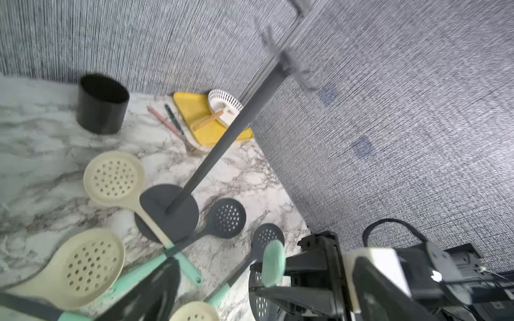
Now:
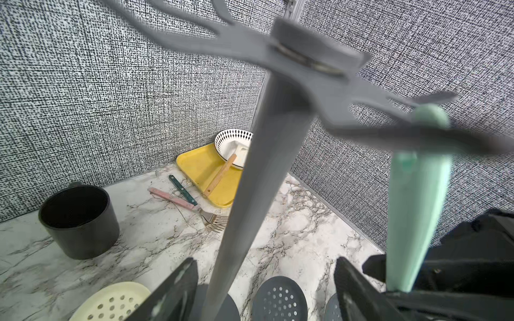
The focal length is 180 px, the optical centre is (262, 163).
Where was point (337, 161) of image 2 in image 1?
[296, 150]
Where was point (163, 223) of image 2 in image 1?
[155, 135]
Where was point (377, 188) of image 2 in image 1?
[315, 177]
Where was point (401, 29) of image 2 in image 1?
[362, 71]
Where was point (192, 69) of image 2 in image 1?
[212, 28]
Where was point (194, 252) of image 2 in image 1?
[175, 164]
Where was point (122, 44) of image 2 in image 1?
out of view
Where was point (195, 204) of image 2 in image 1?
[182, 133]
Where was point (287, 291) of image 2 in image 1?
[235, 210]
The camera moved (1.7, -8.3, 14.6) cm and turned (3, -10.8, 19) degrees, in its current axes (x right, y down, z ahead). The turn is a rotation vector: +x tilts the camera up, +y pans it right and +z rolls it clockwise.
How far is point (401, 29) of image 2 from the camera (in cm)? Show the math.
Same point in image 1: (362, 71)
Lens distortion: small, but non-square pixels can throw off triangulation
Depth ≈ 42.0 cm
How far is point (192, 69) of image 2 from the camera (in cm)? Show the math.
Same point in image 1: (212, 28)
Lens distortion: small, but non-square pixels can throw off triangulation
Depth ≈ 43.8 cm
